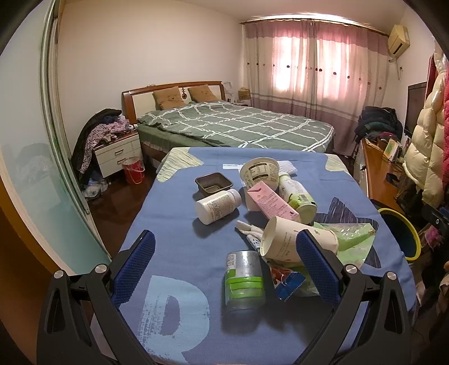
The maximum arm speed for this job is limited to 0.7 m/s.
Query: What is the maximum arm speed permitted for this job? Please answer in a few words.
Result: 0.7 m/s
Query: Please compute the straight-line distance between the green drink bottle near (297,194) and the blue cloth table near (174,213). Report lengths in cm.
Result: 24.8
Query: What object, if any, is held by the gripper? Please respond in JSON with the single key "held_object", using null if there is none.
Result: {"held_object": null}
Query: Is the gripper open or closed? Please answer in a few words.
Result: It appears open.
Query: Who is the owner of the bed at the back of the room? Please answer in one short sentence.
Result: The owner of the bed cannot be determined from the photo.
